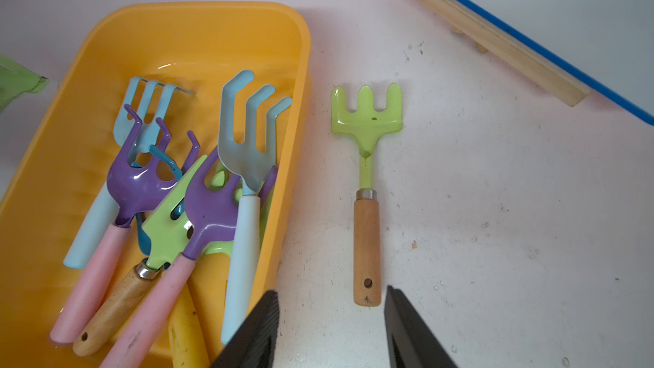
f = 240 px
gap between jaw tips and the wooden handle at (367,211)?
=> Around 11.8 cm.
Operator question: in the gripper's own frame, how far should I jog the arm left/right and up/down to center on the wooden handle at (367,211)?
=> Right: 2.6 cm, down: 3.9 cm.
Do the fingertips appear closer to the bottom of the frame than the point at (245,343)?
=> No.
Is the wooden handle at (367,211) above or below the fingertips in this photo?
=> Above.
